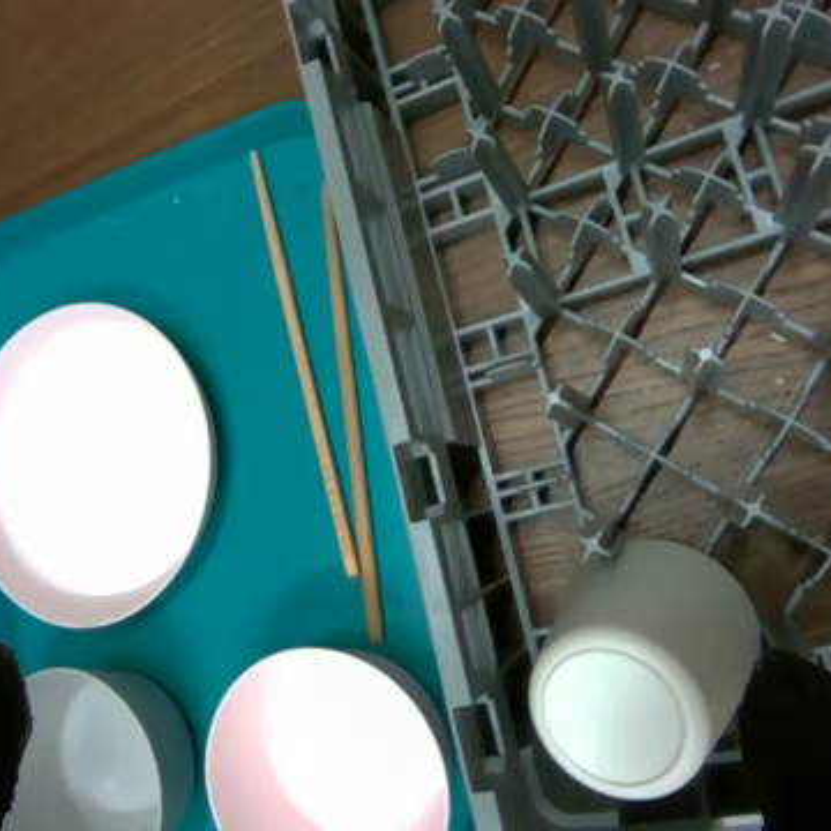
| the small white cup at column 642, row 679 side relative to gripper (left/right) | right |
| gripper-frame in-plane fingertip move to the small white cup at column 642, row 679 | 7.9 centimeters right; 9.6 centimeters down |
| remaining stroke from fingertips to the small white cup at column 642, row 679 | 10.1 centimeters |
